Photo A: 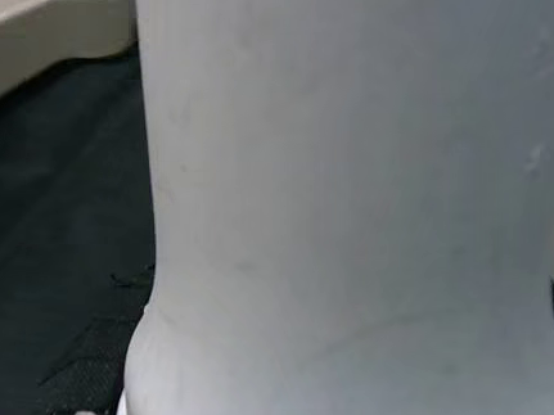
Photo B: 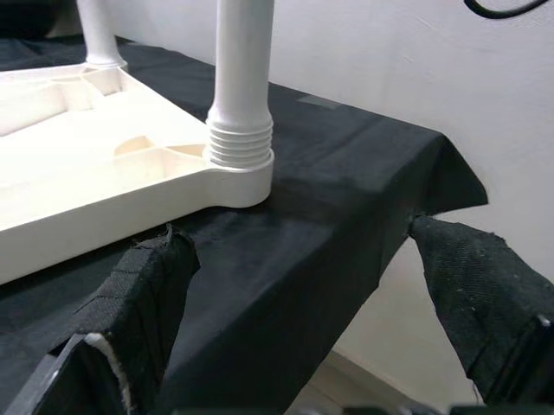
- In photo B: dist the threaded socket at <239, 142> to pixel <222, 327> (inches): 4.8
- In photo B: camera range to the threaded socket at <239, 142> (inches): 9.6
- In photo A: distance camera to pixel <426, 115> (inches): 1.9
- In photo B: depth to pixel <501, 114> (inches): 17.4
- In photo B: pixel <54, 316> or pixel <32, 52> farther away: pixel <32, 52>
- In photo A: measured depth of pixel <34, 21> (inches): 9.5
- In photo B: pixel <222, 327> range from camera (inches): 7.3
